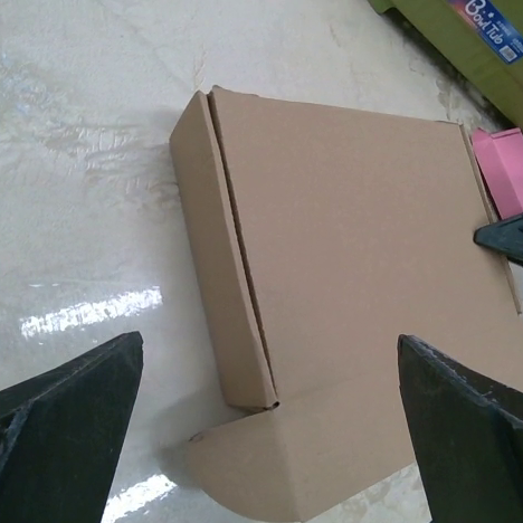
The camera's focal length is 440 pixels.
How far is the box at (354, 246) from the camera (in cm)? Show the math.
Physical span ≈ 24.5 cm
Opposite edges: (347, 110), (368, 486)
Span in the image = √((368 − 347)² + (486 − 110)²) = 377 px
Depth = focal length × physical span ÷ span in the image = 440 × 24.5 ÷ 377 = 28.6 cm
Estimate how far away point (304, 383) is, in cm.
24.0
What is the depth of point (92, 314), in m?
0.25
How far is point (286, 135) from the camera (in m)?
0.28
